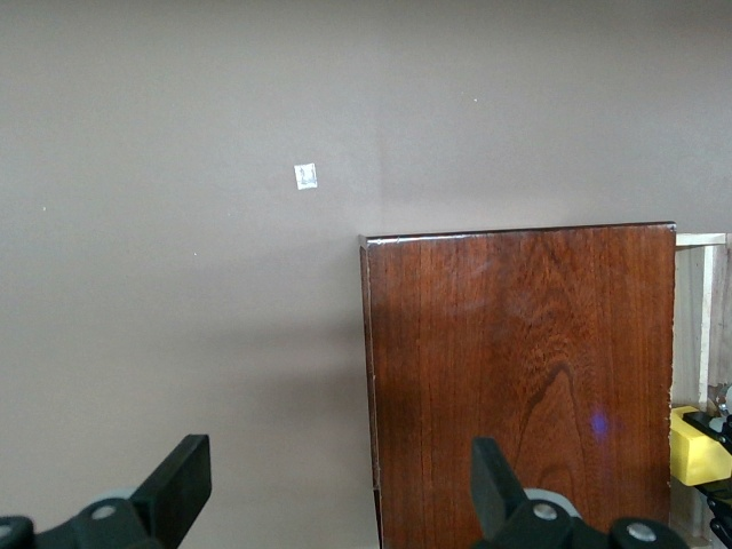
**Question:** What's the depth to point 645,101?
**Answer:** roughly 55.9 cm

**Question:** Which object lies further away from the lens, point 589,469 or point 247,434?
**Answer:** point 247,434

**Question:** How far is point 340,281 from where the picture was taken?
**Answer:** roughly 55.8 cm

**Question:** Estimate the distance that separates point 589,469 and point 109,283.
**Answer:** roughly 55.7 cm

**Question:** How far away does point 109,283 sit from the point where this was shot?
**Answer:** roughly 54.0 cm

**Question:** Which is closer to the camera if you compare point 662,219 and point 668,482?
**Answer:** point 668,482

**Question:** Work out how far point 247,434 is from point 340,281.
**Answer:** roughly 23.1 cm

